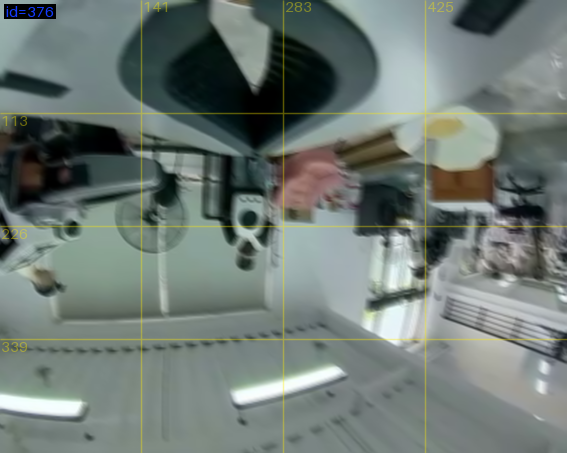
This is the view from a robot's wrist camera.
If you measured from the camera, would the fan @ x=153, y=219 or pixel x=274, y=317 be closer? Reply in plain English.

The fan @ x=153, y=219 is nearer the lens.

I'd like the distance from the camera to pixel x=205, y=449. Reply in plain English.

Depth: 103cm.

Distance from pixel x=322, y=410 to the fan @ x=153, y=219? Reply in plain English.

272cm

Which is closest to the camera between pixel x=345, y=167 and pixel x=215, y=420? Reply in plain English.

Should be pixel x=215, y=420.

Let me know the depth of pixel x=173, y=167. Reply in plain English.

Roughly 280cm.

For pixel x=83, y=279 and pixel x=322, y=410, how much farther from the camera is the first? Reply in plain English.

Roughly 78cm farther from the camera.

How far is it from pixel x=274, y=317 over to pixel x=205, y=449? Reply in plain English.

Somewhere around 261cm.

